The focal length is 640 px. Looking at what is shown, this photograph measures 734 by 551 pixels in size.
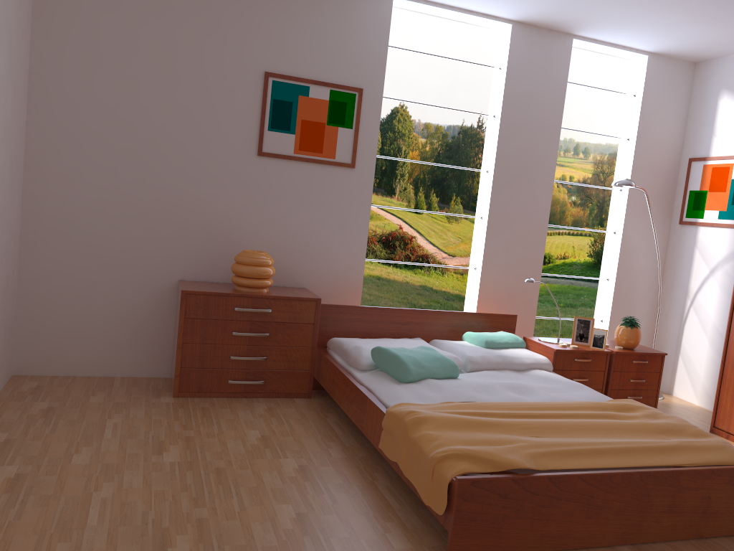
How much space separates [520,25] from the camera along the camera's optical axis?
4456 mm

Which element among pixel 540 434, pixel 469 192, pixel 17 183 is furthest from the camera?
pixel 469 192

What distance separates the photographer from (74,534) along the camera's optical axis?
83.0 inches

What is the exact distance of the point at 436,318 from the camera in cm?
426

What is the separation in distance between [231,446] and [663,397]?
3437 millimetres

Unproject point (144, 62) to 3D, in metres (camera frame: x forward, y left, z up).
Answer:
(3.72, 1.30, 1.25)

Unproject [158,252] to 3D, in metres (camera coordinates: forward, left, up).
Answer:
(3.88, 1.27, 0.14)

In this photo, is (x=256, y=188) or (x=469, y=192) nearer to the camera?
(x=256, y=188)

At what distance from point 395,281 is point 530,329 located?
2.10m

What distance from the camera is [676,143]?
16.5ft

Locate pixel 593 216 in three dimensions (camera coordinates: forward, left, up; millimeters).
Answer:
(6781, -2420, 631)

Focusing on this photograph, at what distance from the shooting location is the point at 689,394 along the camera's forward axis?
4.82 m

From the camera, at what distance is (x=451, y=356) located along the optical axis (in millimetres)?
3751

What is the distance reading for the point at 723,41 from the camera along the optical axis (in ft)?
14.5

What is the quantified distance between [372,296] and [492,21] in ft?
10.0

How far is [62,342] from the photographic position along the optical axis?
377cm

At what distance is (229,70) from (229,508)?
2610 mm

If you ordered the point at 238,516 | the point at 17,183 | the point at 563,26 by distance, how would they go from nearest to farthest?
the point at 238,516 → the point at 17,183 → the point at 563,26

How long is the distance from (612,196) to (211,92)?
320cm

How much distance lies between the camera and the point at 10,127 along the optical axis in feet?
10.5

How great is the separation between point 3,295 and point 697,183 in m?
4.77

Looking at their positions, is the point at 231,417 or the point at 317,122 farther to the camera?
the point at 317,122
